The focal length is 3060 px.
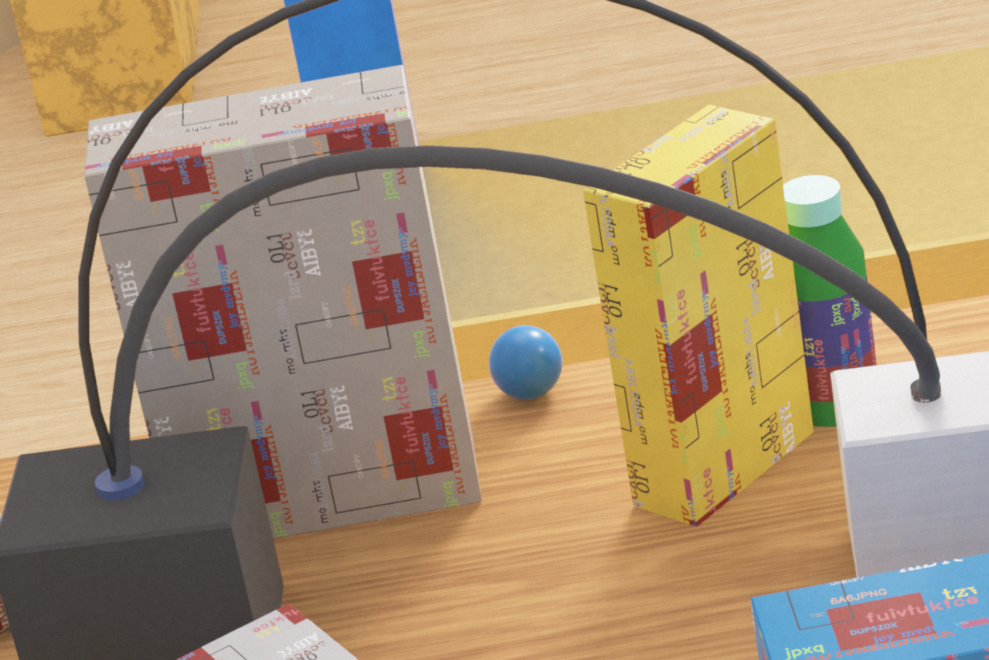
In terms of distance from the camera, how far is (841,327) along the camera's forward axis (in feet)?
5.005

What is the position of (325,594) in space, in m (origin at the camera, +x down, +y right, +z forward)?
(0.129, -0.082, 1.492)

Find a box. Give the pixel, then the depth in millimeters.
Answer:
(295, 299), 1479 millimeters

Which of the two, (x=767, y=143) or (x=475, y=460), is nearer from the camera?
(x=767, y=143)

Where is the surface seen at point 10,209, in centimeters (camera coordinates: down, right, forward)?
(-14.9, -60.2, 380.4)

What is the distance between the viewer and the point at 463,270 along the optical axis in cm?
286.9

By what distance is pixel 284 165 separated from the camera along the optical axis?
144.4 cm

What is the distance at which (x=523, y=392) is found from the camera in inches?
63.25

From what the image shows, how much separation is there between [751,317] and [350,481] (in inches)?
8.57

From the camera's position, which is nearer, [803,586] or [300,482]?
[803,586]

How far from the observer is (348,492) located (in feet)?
5.031

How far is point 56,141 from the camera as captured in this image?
3962 millimetres

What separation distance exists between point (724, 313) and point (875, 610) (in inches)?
9.73

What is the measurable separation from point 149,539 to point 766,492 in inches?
12.46

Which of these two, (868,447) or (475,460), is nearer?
(868,447)

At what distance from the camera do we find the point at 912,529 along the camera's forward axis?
1.389 metres

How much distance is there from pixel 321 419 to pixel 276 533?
7.0cm

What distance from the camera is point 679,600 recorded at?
1.441 metres
